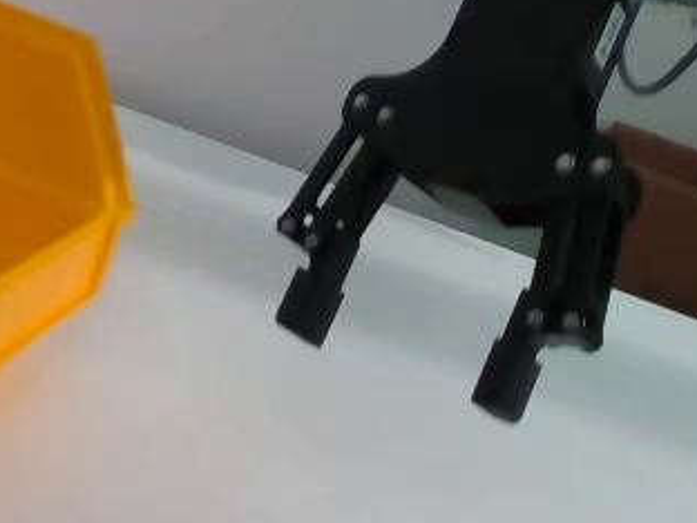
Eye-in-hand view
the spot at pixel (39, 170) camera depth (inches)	20.8
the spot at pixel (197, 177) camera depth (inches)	30.0
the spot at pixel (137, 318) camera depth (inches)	23.2
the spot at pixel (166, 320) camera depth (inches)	23.4
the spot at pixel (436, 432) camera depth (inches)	23.0
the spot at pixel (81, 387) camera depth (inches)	20.6
